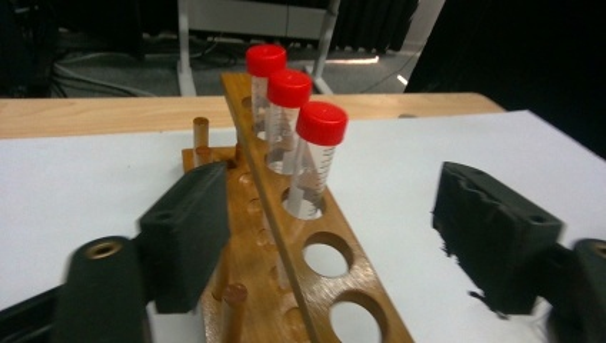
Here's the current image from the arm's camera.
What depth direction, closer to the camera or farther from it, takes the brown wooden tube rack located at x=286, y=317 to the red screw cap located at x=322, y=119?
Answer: closer
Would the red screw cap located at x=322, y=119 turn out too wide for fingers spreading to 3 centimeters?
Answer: nope
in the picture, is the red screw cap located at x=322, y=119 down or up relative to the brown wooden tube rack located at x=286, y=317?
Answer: up
